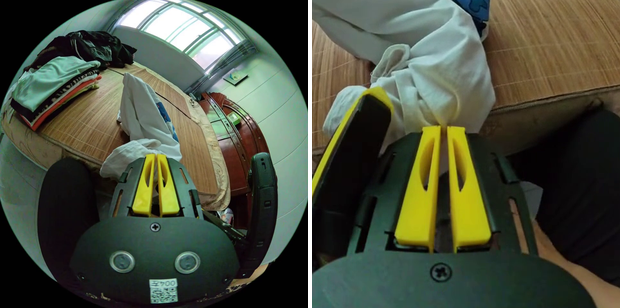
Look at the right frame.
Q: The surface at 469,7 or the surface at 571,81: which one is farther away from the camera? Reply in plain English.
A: Seen from the camera, of the surface at 469,7 and the surface at 571,81 the further one is the surface at 571,81.
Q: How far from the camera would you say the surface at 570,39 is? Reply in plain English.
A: The surface at 570,39 lies at roughly 29.9 cm from the camera.
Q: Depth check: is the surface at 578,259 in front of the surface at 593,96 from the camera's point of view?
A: yes
